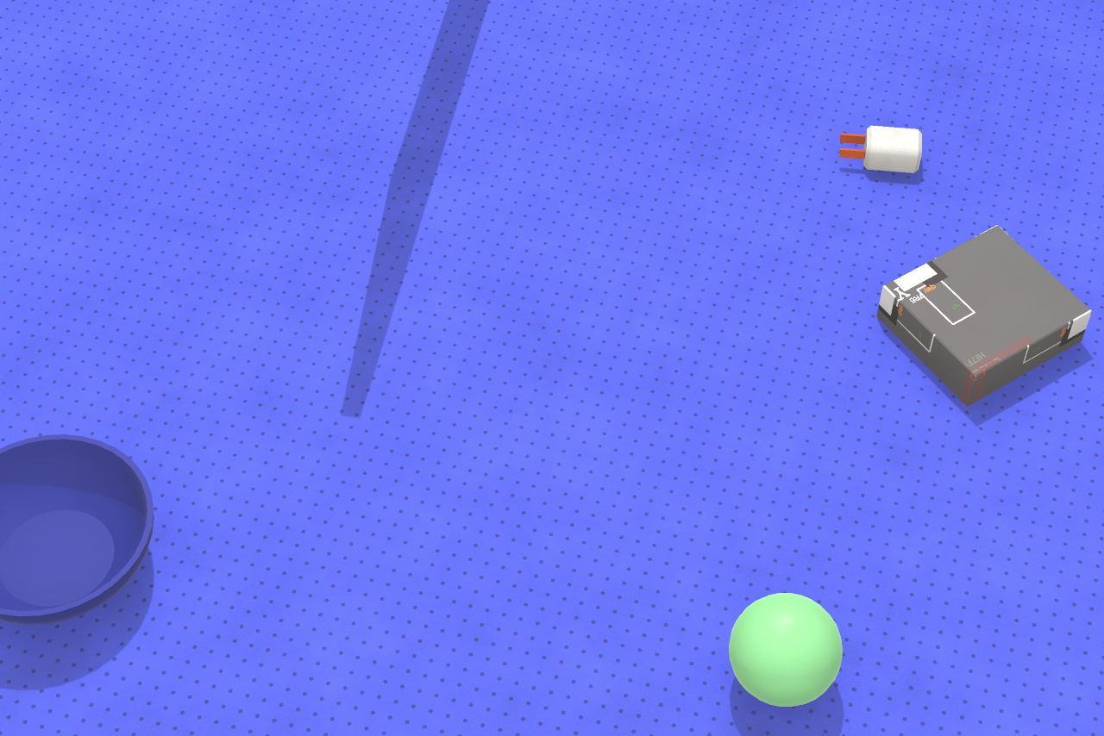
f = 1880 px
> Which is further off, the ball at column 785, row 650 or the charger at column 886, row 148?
charger
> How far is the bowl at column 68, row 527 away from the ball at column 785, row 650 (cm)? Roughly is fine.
37
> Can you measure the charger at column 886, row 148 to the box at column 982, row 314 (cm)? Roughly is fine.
14
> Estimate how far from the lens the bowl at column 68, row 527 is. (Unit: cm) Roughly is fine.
97
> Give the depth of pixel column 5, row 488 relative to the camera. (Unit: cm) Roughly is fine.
97
